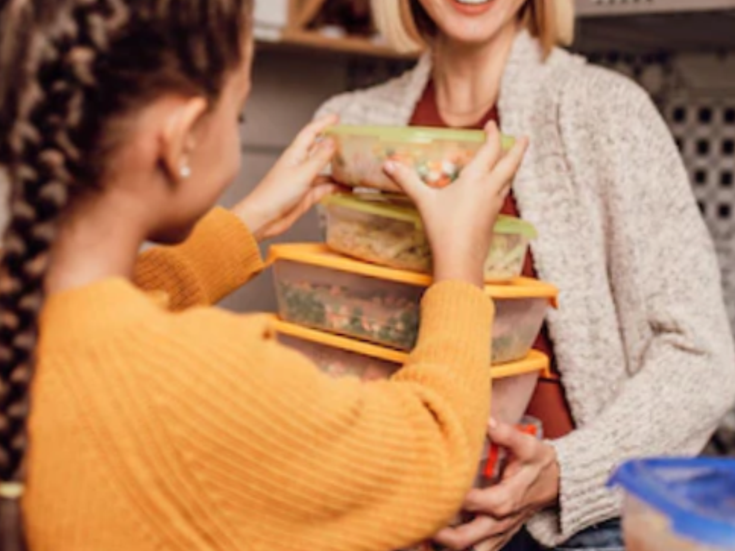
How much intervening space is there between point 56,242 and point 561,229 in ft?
2.21

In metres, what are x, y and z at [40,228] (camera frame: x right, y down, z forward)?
(-0.20, -0.03, 0.76)

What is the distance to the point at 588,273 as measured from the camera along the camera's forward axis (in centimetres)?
133

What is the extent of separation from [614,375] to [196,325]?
67 cm

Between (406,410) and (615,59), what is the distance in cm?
162

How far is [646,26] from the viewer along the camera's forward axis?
6.14ft

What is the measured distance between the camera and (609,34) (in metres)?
2.00

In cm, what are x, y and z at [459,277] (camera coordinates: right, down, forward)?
(7, 0, 94)

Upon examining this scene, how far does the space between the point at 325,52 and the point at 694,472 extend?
1.99m

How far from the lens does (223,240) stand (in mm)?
1137

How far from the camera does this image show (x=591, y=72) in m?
1.39

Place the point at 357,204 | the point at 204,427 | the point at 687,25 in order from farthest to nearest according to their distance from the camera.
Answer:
the point at 687,25
the point at 357,204
the point at 204,427

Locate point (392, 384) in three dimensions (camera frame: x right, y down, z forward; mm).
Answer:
(17, 74, 850)

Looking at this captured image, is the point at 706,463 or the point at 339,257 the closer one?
the point at 706,463

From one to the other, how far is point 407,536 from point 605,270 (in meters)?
0.59

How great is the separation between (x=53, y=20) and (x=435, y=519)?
1.30 ft

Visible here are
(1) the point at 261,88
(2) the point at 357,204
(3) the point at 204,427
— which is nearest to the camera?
(3) the point at 204,427

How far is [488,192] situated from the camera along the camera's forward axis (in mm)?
976

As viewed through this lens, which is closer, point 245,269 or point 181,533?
point 181,533

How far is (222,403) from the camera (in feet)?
2.47

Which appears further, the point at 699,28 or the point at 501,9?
the point at 699,28

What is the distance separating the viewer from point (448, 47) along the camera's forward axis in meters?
1.50

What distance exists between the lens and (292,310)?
1.13m
